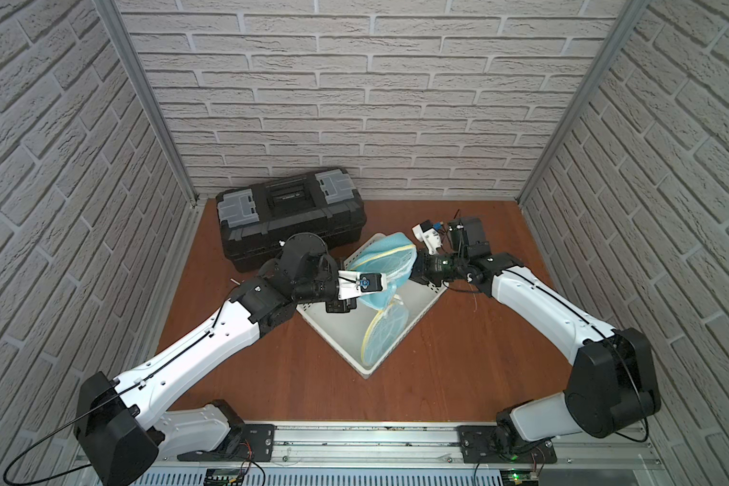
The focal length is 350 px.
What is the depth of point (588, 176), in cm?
94.8
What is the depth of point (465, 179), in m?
1.213
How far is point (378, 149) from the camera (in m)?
1.117
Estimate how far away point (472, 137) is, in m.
1.083
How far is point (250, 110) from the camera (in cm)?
101.1
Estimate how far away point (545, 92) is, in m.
0.963
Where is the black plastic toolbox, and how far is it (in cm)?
(254, 224), 93.0 cm
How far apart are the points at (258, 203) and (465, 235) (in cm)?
56.7
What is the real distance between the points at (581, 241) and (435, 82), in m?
0.603
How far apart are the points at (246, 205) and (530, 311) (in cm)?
73.0
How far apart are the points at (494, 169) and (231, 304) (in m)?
1.014
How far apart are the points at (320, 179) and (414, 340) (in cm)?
52.0
